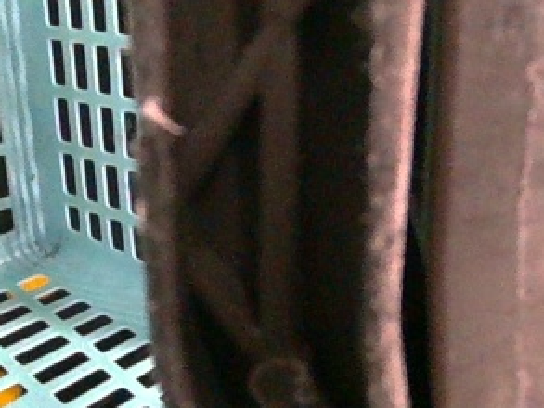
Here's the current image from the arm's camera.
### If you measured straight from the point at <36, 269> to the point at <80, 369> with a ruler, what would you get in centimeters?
8.2 cm

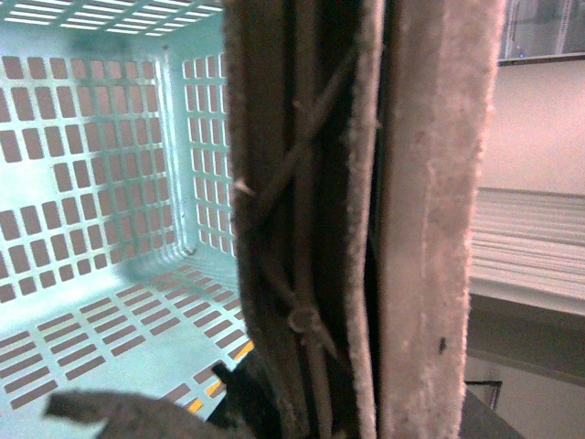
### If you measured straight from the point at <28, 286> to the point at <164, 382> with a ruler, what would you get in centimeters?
14.3 cm

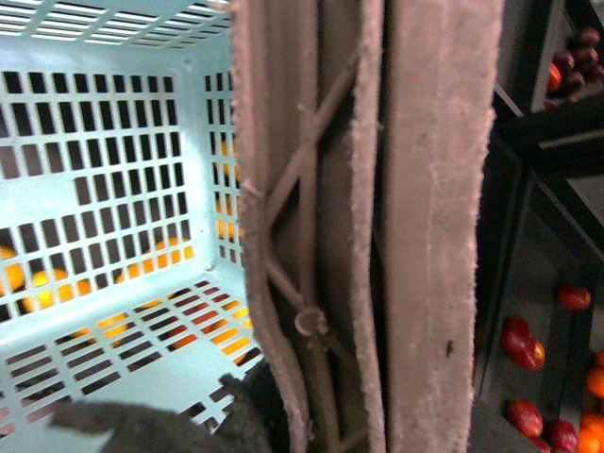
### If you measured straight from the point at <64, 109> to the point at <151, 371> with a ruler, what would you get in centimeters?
20.4 cm

